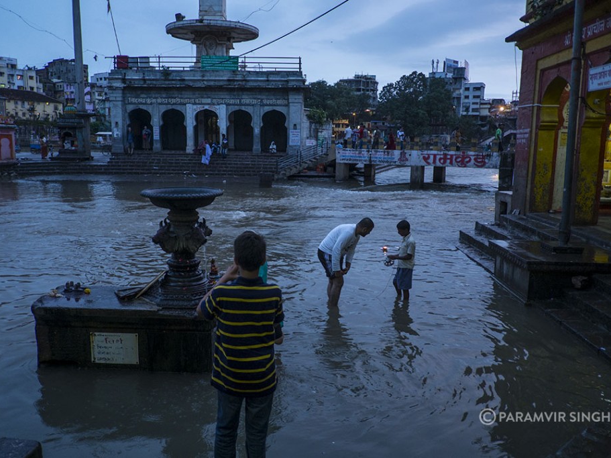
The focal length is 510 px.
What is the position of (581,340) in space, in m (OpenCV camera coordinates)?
(3.20, 1.29, 5.99)

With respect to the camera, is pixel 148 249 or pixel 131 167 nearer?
pixel 148 249

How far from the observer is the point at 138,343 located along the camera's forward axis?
497 cm

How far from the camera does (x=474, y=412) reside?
4.46 meters

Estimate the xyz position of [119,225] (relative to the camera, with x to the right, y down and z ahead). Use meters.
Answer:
(-5.05, -0.09, 13.78)

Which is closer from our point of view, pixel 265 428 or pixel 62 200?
pixel 265 428

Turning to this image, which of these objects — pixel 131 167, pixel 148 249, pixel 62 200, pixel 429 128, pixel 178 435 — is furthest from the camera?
pixel 429 128

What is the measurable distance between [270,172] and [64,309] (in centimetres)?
2427

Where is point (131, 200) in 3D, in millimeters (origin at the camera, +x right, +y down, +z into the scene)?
(-6579, -1064, 19215)

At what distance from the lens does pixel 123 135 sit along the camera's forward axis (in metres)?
33.3

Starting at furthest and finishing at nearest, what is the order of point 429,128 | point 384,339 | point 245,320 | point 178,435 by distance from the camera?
point 429,128
point 384,339
point 178,435
point 245,320

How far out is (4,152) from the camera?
29240mm

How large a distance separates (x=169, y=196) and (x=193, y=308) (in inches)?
43.9

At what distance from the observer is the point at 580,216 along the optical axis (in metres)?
9.96

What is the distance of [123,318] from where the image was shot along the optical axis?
16.0 ft

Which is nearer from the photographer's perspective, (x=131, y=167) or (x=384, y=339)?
(x=384, y=339)

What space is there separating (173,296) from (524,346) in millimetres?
3992

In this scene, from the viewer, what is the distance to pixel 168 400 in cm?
453

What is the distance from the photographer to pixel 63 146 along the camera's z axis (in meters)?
34.3

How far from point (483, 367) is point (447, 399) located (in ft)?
2.89

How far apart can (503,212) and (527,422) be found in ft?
30.8

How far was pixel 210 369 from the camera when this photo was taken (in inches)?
198

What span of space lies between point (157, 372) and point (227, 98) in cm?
2962
